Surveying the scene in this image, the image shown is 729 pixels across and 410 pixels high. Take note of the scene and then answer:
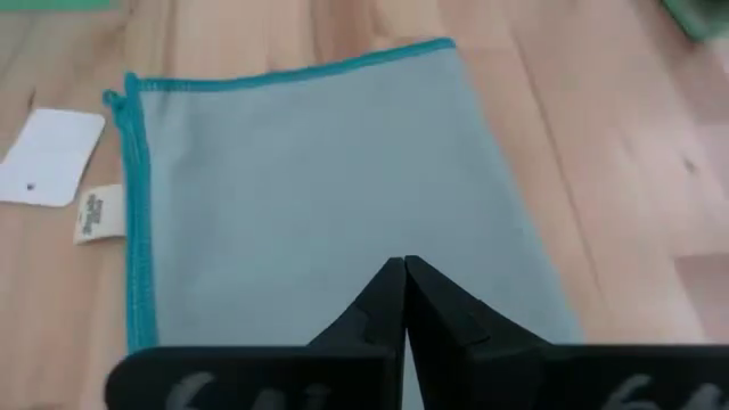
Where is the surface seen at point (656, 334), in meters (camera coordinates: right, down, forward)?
(0.129, 0.056, 0.163)

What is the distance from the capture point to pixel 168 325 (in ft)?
0.477

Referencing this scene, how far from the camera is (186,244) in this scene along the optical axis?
0.519ft

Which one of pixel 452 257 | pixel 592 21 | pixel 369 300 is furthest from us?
pixel 592 21

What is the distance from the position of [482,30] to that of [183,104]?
176 millimetres

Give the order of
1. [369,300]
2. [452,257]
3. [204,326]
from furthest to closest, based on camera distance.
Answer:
[452,257]
[204,326]
[369,300]

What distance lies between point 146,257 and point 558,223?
18.8 cm

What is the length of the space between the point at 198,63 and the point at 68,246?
10.8cm

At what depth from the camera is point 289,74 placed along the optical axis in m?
0.197

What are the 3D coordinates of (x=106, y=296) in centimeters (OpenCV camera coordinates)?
(-10.5, 3.5, 14.7)

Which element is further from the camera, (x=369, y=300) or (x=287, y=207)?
(x=287, y=207)

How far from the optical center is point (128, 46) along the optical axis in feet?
0.638

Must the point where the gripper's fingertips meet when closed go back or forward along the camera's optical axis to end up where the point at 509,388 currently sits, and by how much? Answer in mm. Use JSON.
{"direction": "back", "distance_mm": 66}

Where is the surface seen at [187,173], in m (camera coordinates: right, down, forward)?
(-0.084, -0.016, 0.170)

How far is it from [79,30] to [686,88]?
349 millimetres

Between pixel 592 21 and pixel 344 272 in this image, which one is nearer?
pixel 344 272

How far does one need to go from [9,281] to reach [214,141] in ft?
0.321

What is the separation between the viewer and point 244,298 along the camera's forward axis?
152 millimetres

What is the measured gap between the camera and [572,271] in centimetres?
17.0

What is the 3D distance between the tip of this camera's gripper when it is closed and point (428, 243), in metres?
0.062

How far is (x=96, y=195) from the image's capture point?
16.3 cm

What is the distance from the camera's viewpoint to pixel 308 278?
0.517ft

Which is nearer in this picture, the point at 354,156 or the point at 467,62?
the point at 354,156

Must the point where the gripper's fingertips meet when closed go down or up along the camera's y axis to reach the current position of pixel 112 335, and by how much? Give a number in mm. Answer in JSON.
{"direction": "down", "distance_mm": 30}

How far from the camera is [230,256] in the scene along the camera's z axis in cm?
15.8

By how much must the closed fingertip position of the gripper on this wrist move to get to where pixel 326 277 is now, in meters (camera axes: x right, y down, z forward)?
(-0.028, 0.010, 0.049)

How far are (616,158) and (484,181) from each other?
7.8 centimetres
